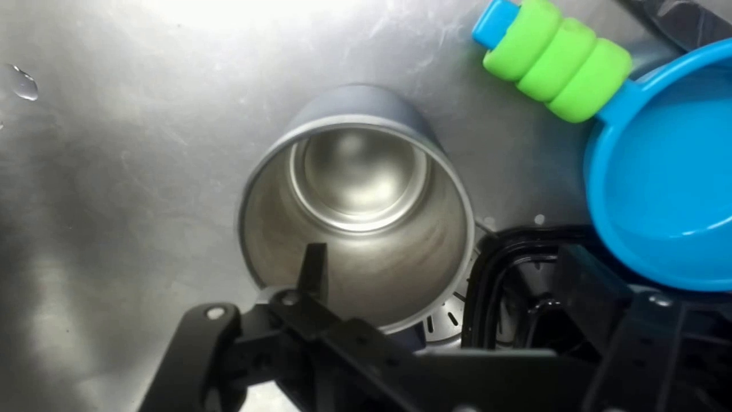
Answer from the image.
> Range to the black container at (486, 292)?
The camera is 25.1 cm from the black container at (486, 292).
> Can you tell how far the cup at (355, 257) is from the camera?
That's 22.2 cm.
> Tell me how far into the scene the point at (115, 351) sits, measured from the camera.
29.7 cm or so.
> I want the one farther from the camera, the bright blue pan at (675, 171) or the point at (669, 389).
The bright blue pan at (675, 171) is the more distant one.
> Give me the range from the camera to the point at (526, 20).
I'd estimate 17.3 cm.
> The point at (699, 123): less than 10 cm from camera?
No
